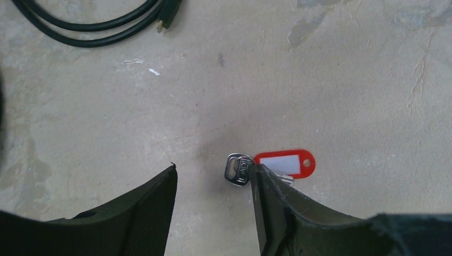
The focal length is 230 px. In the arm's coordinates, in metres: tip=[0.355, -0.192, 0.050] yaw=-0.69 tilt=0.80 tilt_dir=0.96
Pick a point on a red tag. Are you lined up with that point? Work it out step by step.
Red tag: pixel (292, 162)
Spot straight below the gripper: (222, 158)
Gap right in the image ≈ 0.055 m
Gap up in the image ≈ -0.002 m
Image right, in the arm's axes = (cos(yaw), sin(yaw)) = (cos(-0.69), sin(-0.69)) = (0.771, -0.637)
Image up, in the arm's axes = (-sin(yaw), cos(yaw)) = (0.637, 0.771)
Move = gap right × image right + gap up × image up = 0.055 × (0.771, -0.637) + (-0.002) × (0.637, 0.771) = (0.041, -0.037) m
Target = tip + move = (0.355, -0.192) + (0.041, -0.037) = (0.396, -0.229) m
Distance to move = √(0.041² + (-0.037)²) = 0.055 m
Lined up (within 0.02 m)? 0.055 ≥ 0.02, so no
